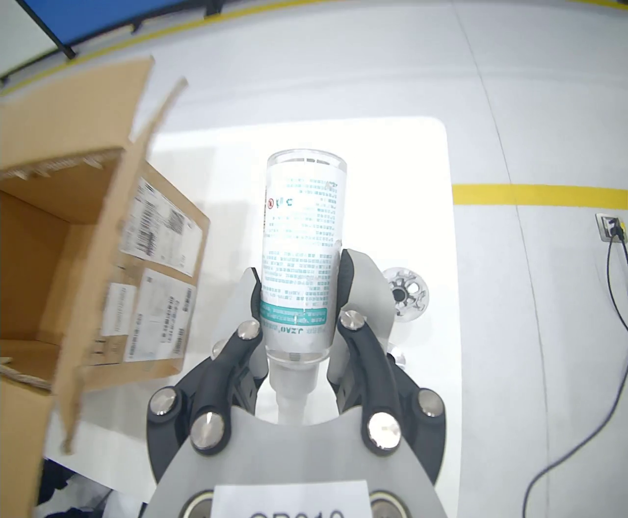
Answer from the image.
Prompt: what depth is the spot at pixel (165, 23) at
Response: Roughly 181 centimetres from the viewpoint.

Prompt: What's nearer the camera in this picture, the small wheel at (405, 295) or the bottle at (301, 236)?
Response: The bottle, it seems.

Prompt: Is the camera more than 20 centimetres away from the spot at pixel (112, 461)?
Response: yes

